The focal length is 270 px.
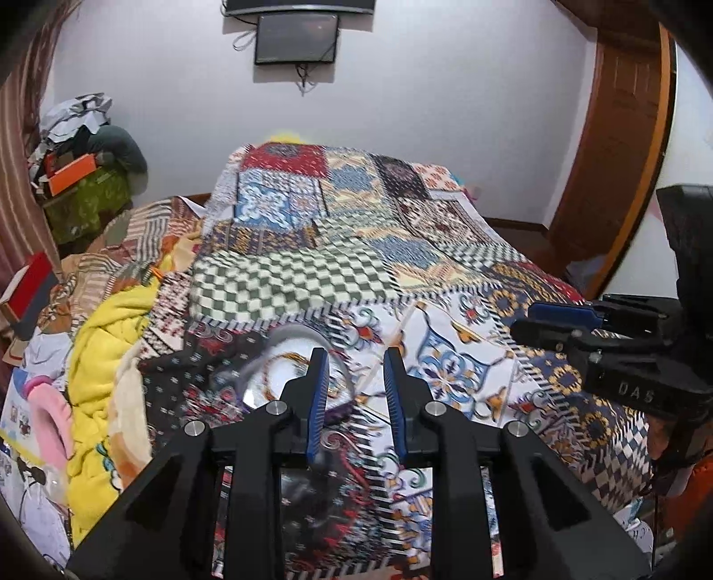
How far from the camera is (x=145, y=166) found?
3.689 ft

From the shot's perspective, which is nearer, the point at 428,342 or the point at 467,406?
the point at 467,406

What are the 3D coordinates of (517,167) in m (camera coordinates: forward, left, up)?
(1.621, -1.167, 0.879)

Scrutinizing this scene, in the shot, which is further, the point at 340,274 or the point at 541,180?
the point at 541,180

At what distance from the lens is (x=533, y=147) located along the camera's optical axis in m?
1.52

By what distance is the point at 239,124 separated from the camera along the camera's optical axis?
116.6 cm

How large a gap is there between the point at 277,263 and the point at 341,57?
4.315 feet

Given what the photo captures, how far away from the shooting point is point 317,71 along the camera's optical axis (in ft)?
3.48

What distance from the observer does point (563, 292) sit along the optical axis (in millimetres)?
342

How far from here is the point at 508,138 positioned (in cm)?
146.1

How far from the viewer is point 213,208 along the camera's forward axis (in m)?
0.56

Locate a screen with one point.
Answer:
(297, 39)

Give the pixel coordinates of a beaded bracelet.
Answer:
[284, 359]

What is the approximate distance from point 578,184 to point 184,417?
241.1 cm

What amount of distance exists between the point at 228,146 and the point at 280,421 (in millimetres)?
1568

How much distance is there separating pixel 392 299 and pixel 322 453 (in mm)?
184

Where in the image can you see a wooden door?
(619, 170)

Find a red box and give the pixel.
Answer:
[31, 290]

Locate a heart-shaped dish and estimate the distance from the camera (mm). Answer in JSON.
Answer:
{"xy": [293, 330], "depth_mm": 254}

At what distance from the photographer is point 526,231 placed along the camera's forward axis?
2.00m

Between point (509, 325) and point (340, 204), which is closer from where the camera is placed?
point (509, 325)

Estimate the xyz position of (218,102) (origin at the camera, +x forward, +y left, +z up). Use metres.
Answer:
(1.048, 0.722, 0.956)

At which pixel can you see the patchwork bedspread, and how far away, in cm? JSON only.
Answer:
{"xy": [312, 285], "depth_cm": 31.8}
